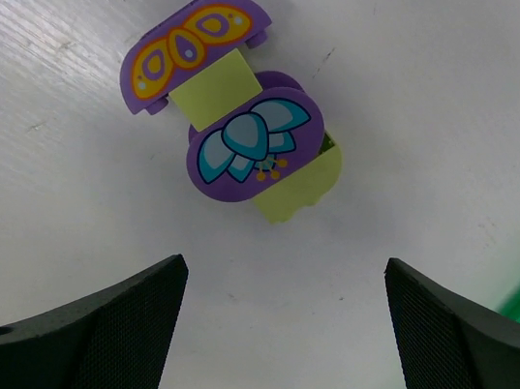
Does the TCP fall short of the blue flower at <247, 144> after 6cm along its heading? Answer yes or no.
no

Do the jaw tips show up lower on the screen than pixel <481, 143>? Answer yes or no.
yes

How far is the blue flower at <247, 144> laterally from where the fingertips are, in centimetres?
left: 1.6

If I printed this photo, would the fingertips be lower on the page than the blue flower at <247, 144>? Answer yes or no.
yes

